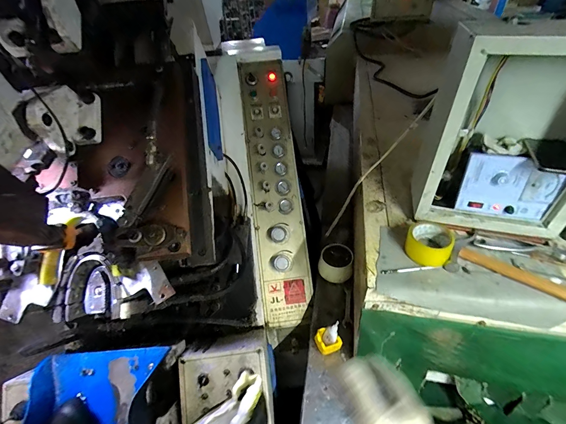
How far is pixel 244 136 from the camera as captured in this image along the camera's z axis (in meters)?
1.085

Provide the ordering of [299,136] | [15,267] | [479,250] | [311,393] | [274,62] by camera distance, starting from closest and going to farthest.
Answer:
[15,267], [479,250], [311,393], [274,62], [299,136]

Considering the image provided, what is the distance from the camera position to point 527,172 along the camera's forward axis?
619 mm

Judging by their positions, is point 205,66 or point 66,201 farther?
point 205,66

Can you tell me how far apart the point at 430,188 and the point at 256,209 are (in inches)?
22.91

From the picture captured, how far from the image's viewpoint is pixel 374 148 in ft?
3.491

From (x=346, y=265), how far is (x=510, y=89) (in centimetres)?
64.5

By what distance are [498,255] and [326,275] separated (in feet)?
1.638

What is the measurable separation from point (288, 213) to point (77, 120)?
666 millimetres

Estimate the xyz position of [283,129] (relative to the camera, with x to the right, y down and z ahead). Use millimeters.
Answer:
(1, -312, 1101)

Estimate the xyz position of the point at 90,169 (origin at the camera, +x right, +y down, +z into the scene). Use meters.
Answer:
(-0.380, -0.083, 0.577)

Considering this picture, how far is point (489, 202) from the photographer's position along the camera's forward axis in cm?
67.6

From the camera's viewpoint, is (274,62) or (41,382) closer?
(41,382)

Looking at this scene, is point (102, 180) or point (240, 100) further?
point (240, 100)

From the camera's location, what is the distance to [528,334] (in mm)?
593

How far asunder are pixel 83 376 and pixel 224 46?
1275mm

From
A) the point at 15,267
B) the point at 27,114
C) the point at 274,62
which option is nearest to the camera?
the point at 27,114

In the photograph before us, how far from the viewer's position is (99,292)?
0.640 metres

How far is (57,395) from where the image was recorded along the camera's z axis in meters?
0.671

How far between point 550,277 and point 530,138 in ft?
1.031

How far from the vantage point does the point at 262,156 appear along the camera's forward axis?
1.064m

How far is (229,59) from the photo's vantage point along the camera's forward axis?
1.124 metres

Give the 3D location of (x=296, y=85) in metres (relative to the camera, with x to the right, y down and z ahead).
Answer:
(0.111, -1.025, 2.371)
